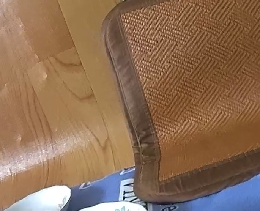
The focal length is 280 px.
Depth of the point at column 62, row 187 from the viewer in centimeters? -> Approximately 33.5cm.
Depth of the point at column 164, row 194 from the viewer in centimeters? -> Approximately 25.5cm.
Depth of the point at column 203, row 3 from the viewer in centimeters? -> Approximately 37.4cm.
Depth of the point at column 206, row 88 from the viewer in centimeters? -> Approximately 38.4cm.
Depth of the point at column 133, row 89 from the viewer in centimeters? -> Approximately 39.6cm.
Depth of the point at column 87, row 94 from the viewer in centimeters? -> Approximately 43.5cm.
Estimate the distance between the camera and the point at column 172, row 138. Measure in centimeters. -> Approximately 38.4cm.
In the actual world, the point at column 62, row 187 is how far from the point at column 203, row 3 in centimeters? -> Approximately 31.1cm.
